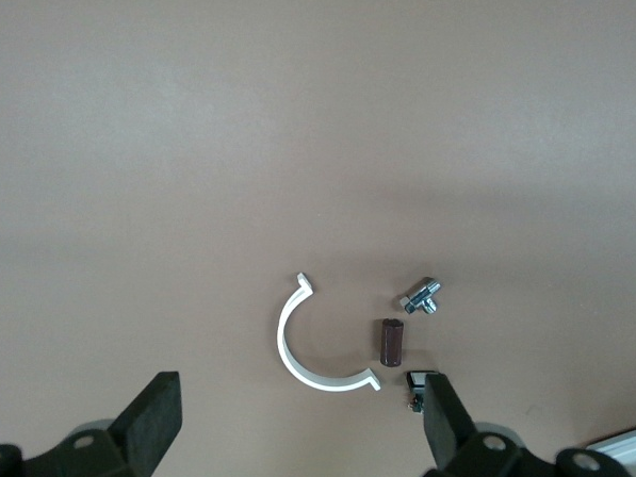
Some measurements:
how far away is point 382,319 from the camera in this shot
About 58.2cm.

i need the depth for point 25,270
Roughly 55.9cm from the viewpoint.

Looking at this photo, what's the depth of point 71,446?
Close to 10.9cm.

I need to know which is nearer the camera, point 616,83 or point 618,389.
Point 616,83 is in front.

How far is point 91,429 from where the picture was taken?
12.3cm or so.

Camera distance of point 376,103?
It's roughly 52.3cm from the lens.

